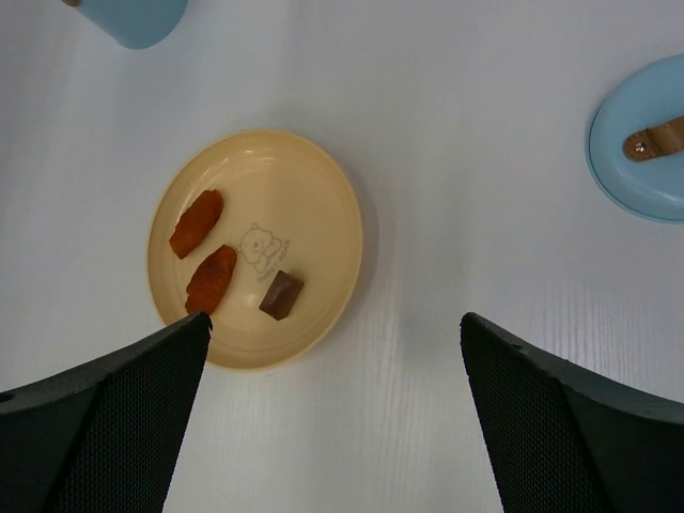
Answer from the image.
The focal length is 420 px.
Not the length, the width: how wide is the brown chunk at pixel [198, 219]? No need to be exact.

About 0.03 metres, judging by the image.

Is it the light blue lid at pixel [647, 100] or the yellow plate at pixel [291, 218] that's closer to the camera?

Looks like the light blue lid.

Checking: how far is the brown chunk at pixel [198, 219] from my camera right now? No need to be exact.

I'd estimate 0.36 metres.

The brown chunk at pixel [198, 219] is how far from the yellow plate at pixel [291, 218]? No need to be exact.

Looks like 0.08 metres.

